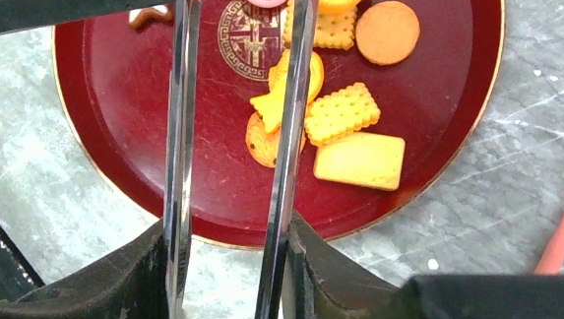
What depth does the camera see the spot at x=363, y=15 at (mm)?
294 mm, roughly.
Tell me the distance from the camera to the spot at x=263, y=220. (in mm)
Estimated at 298 mm.
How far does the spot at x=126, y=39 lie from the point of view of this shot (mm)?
It's 313 mm away.
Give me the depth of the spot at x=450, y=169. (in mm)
296 mm or so.
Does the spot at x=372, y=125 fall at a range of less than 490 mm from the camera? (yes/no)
Yes
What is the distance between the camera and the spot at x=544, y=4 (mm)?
Around 299 mm.
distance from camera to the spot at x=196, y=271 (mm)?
Roughly 303 mm from the viewpoint.
